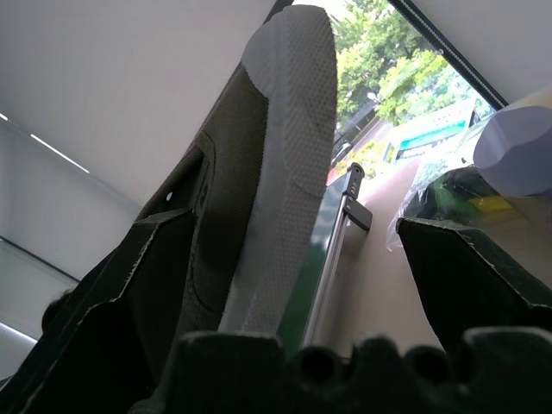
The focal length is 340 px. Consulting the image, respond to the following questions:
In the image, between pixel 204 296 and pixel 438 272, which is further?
pixel 204 296

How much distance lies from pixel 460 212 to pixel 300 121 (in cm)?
40.6

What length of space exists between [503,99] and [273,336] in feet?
2.964

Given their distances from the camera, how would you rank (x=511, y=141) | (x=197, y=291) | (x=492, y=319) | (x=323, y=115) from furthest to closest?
1. (x=511, y=141)
2. (x=197, y=291)
3. (x=323, y=115)
4. (x=492, y=319)

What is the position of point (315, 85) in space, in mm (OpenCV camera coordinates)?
(11, -31, 88)

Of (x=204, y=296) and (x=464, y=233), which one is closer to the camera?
(x=464, y=233)

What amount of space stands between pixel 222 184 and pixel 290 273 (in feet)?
0.116

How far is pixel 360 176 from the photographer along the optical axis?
0.724 meters

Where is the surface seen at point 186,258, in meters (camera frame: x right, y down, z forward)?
(-0.023, 0.014, 0.090)

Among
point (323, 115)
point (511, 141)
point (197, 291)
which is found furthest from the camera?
point (511, 141)

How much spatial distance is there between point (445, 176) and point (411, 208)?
0.065m

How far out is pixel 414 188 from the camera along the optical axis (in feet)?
1.605

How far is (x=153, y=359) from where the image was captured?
0.067 meters

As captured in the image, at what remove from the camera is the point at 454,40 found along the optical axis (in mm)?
703

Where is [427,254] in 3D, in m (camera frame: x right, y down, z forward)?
(0.039, 0.012, 0.087)

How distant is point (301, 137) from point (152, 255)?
0.149 ft

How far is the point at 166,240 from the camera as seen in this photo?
78mm

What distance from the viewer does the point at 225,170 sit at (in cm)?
10.6

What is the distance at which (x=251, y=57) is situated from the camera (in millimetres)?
102

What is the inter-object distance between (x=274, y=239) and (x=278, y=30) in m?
0.061

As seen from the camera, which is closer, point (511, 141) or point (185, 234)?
point (185, 234)

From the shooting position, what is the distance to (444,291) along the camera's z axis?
0.261 ft

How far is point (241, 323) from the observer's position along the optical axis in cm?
9.1
